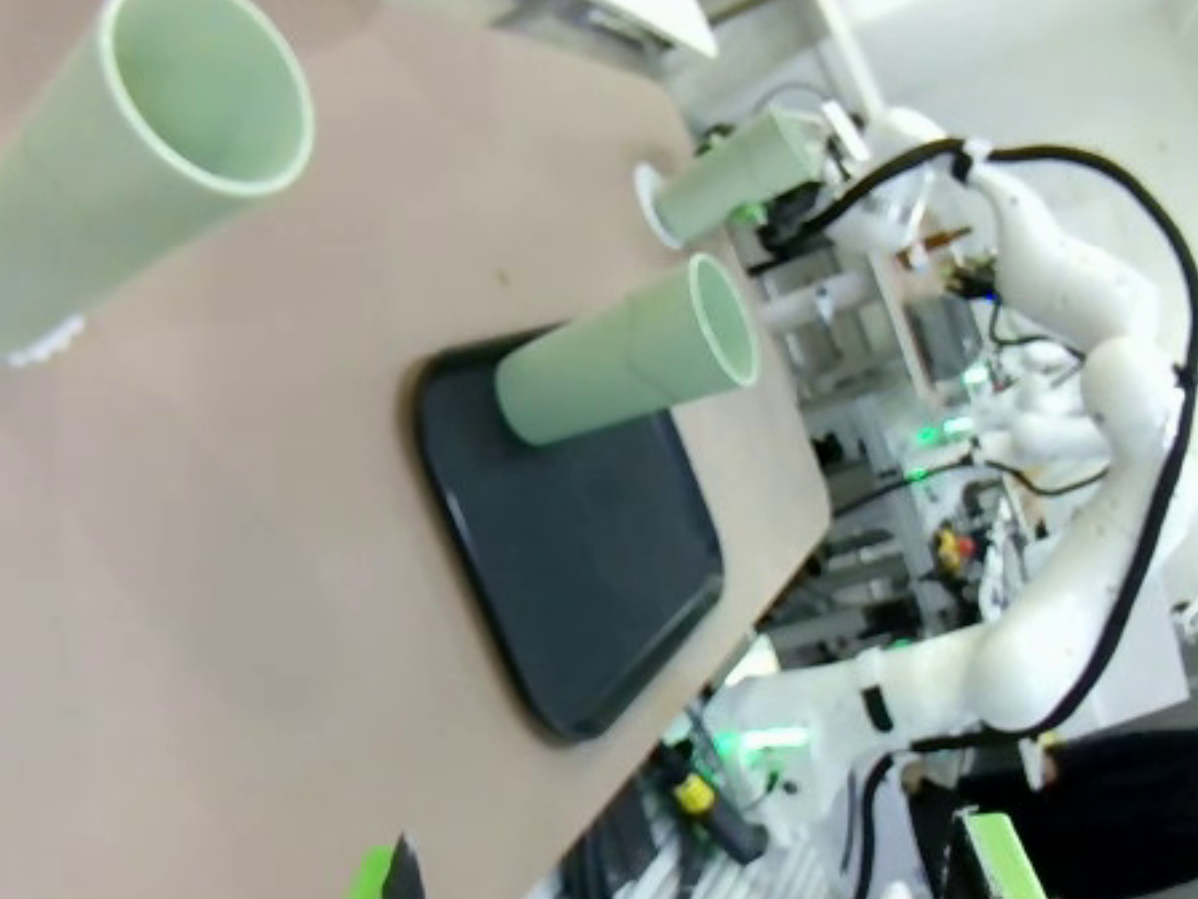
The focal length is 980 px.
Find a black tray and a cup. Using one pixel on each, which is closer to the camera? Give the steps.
Black tray: at (584, 536), depth ≈ 69.4 cm
Cup: at (675, 343), depth ≈ 56.3 cm
Comparison: 56.3 < 69.4
Answer: cup
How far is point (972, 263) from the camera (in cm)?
237.2
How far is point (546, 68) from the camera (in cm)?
86.9
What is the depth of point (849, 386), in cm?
282.9
